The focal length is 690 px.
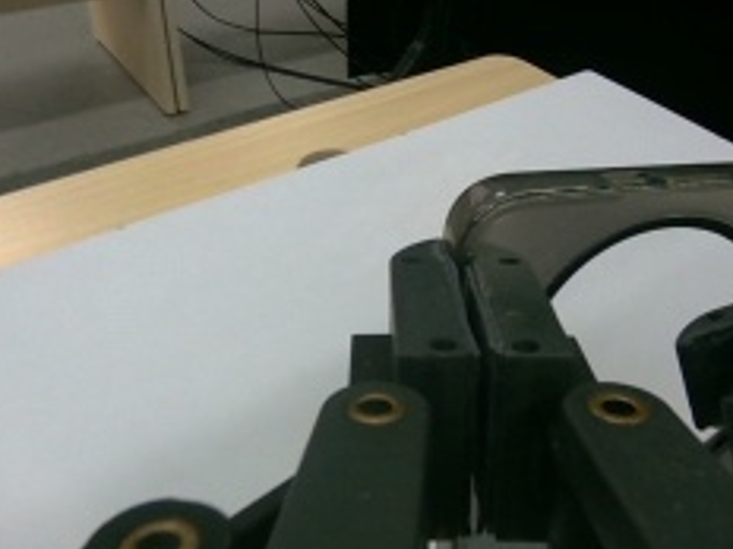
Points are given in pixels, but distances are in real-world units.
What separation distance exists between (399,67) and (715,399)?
148.1cm

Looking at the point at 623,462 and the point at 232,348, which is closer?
the point at 623,462

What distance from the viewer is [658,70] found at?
1128 mm

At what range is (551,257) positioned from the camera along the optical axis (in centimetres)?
11.4

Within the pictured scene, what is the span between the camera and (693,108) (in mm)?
1103

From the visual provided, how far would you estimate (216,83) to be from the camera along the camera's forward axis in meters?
1.90

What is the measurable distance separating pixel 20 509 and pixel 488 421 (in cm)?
24.3

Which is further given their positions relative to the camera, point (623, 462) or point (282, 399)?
point (282, 399)

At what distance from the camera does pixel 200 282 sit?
35.8 cm

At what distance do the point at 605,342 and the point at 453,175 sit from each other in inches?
6.17

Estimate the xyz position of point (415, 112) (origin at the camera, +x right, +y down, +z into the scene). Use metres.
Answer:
(0.040, -0.130, 0.543)

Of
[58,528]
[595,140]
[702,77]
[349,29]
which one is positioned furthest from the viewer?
[349,29]

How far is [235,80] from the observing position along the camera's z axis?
192.6 cm

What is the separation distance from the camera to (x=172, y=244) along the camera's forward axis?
37.9cm

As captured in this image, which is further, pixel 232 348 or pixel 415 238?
pixel 415 238

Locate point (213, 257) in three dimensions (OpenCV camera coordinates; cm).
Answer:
(-8.2, -1.0, 37.3)

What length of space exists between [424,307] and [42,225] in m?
0.39

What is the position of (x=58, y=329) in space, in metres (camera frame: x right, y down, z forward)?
(-0.145, 0.026, 0.329)

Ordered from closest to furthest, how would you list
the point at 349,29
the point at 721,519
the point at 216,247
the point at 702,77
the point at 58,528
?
the point at 721,519 → the point at 58,528 → the point at 216,247 → the point at 702,77 → the point at 349,29

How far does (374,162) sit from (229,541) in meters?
0.40

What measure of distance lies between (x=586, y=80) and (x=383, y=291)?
31.2 centimetres

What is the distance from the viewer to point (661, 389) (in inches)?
12.38

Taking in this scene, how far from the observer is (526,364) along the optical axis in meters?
0.07
